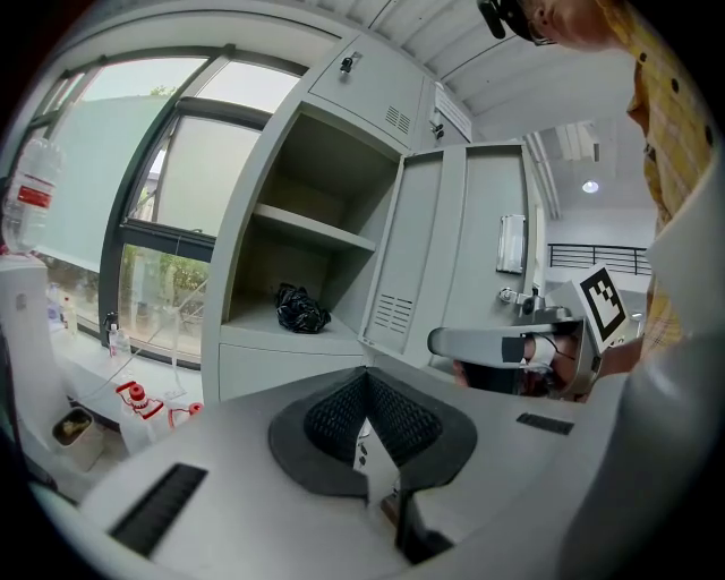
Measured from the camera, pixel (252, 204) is 22.9 cm away.
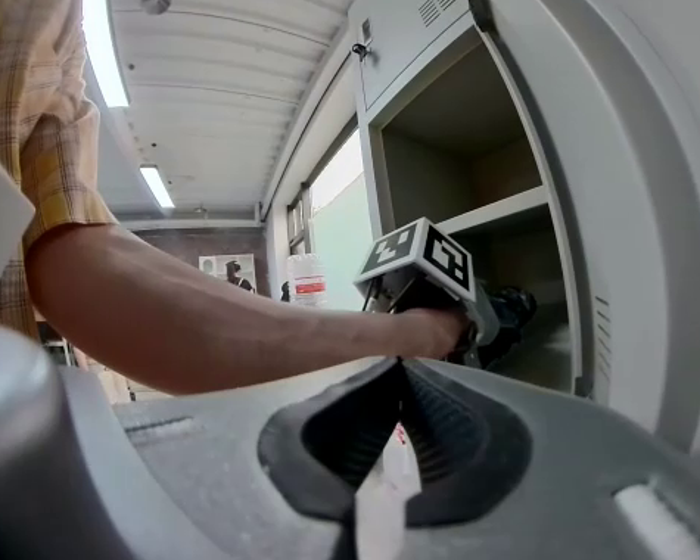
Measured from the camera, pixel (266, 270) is 448.2 cm away.
